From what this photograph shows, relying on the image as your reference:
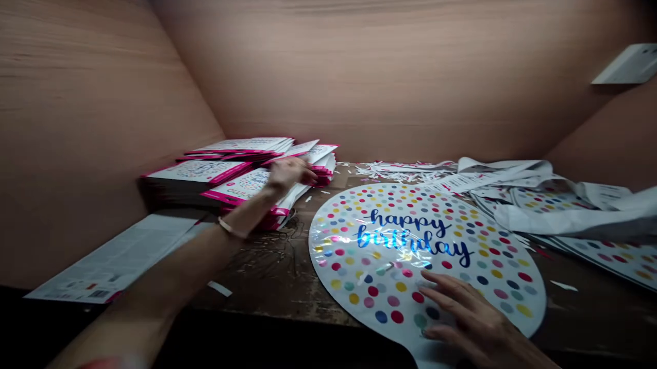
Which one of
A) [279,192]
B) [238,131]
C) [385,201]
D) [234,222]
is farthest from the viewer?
[238,131]

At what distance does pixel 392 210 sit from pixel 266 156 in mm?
394

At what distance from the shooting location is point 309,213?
0.424 m

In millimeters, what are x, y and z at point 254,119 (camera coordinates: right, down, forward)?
(-278, -327, 632)

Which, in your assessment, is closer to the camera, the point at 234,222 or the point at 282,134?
the point at 234,222

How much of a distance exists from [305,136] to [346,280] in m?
0.599

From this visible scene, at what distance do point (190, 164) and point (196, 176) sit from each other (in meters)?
0.100

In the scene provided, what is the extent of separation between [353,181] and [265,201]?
0.348 m

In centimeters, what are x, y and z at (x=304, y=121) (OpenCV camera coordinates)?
(-8.9, -31.0, 60.5)

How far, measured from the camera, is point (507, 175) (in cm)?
49.0

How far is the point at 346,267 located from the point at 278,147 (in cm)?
44.9

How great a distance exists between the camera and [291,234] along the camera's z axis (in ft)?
1.224

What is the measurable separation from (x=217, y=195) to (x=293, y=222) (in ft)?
0.595

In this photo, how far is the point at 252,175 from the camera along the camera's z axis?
0.439 metres

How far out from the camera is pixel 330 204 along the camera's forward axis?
449 mm

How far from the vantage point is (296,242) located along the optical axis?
35.2 centimetres

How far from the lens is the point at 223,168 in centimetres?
42.4

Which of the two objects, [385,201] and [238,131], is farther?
[238,131]

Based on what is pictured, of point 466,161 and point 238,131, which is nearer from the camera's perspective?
point 466,161

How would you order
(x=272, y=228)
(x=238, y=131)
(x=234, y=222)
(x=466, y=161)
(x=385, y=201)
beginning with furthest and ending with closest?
(x=238, y=131) > (x=466, y=161) > (x=385, y=201) > (x=272, y=228) > (x=234, y=222)

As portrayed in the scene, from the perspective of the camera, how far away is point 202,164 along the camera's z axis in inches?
17.61

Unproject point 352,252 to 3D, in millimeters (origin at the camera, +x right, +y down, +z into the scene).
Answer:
(49, 180, 320)

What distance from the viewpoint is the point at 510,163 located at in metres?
0.527
